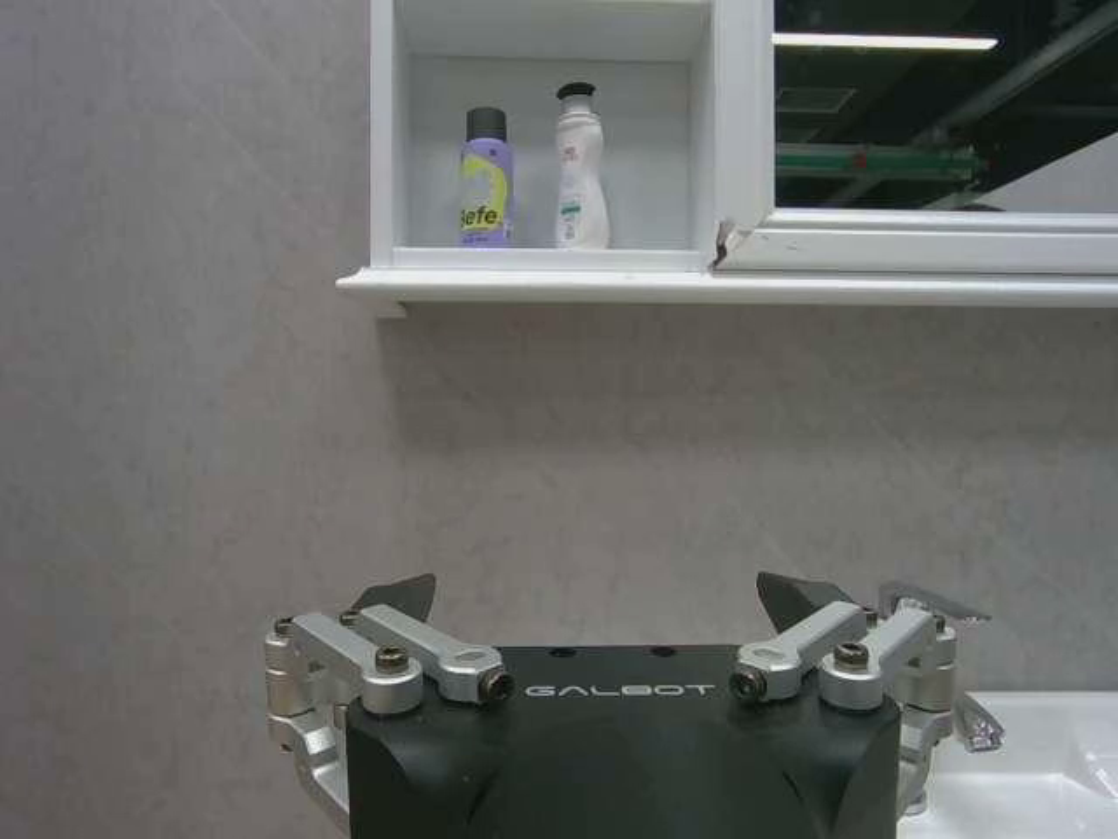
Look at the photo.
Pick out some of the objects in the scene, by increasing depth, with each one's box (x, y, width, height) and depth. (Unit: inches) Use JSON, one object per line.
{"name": "purple bottle", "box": [459, 107, 55, 141], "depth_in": 22.1}
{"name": "white bottle", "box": [556, 82, 54, 168], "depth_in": 22.6}
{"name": "white sink", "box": [898, 692, 220, 147], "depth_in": 24.9}
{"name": "white wall cabinet", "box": [337, 0, 781, 313], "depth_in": 25.8}

